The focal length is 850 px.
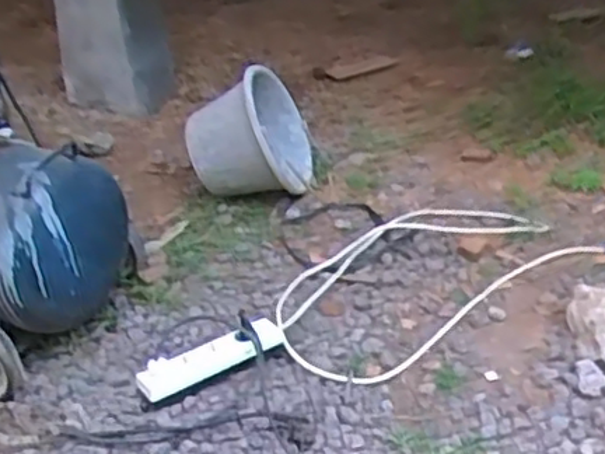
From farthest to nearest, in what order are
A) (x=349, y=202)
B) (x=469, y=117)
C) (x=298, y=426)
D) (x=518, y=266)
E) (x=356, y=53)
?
(x=356, y=53), (x=469, y=117), (x=349, y=202), (x=518, y=266), (x=298, y=426)

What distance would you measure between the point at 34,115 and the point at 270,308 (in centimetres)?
101.0

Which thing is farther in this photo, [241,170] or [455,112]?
[455,112]

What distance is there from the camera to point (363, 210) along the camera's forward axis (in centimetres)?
179.6

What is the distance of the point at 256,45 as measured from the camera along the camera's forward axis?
256.7cm

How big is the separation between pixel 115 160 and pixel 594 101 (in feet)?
3.781

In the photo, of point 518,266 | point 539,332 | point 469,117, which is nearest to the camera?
point 539,332

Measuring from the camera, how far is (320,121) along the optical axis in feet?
6.955

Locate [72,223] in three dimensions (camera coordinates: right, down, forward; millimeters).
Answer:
(-352, -5, 1324)

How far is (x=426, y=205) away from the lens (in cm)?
181.1

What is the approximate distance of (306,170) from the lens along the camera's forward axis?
1875 mm

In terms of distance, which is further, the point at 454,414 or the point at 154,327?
the point at 154,327

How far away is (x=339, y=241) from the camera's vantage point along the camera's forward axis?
169.5cm

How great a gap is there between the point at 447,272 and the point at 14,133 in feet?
2.642

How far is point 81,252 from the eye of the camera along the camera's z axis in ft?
4.381

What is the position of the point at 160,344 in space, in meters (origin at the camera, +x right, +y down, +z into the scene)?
(-0.233, 0.192, 1.414)

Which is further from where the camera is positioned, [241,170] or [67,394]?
[241,170]

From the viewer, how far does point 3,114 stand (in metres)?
1.344

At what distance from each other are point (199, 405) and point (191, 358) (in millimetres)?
81

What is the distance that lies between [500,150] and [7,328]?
115.9 cm

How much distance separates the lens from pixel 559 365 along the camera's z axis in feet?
4.459

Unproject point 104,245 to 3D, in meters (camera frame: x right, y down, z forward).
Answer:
(-0.321, 0.031, 1.399)

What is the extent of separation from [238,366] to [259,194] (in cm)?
53.1
